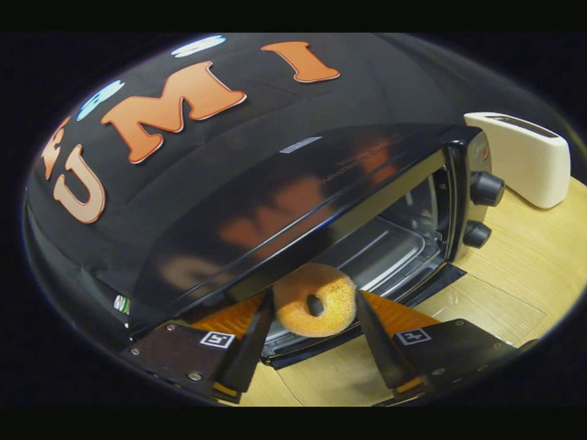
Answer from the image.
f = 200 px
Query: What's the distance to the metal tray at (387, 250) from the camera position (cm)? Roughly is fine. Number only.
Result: 18
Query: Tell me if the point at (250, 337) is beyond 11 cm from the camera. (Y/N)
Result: N.
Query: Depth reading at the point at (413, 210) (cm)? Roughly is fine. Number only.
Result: 15
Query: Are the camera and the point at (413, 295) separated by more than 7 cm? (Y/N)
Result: Y.
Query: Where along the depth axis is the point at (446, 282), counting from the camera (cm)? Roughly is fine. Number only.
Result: 15
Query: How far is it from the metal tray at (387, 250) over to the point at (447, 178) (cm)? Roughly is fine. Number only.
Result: 10
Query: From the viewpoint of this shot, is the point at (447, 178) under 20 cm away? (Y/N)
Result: Y.
